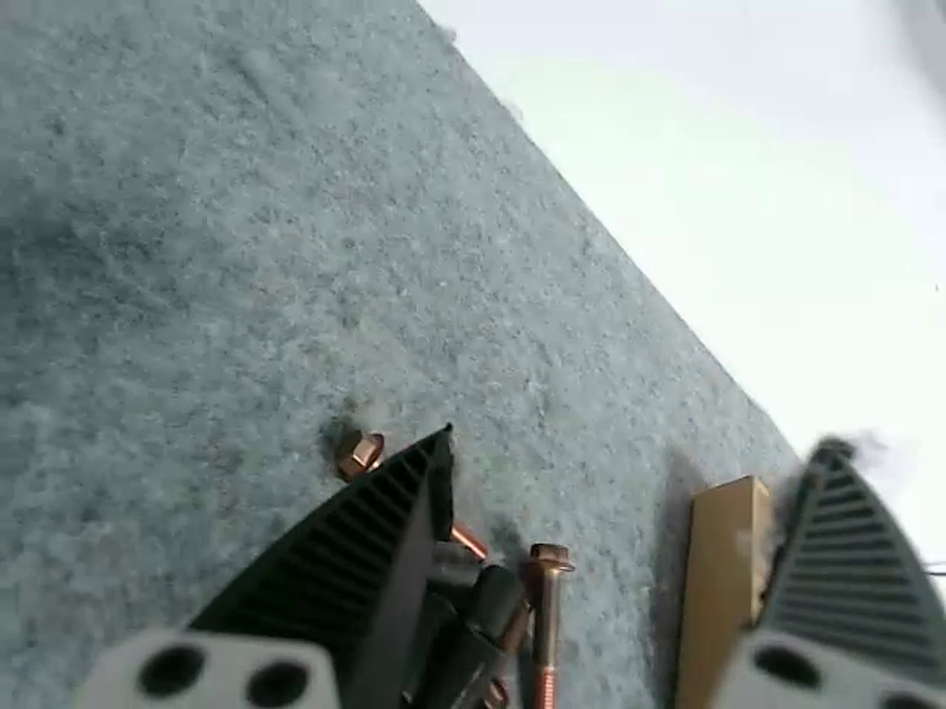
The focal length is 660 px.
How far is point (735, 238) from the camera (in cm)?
46.0
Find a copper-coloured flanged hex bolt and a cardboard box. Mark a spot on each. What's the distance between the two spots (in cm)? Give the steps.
Copper-coloured flanged hex bolt: pixel (359, 451), depth ≈ 22.1 cm
Cardboard box: pixel (727, 564), depth ≈ 34.6 cm
Difference in the image plane ≈ 18.6 cm
Depth difference = 34.6 − 22.1 = 12.5 cm
Distance = √(difference in the image plane² + depth difference²) = √(18.6² + 12.5²) = 22.4 cm
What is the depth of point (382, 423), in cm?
25.1
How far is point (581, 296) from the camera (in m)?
0.407
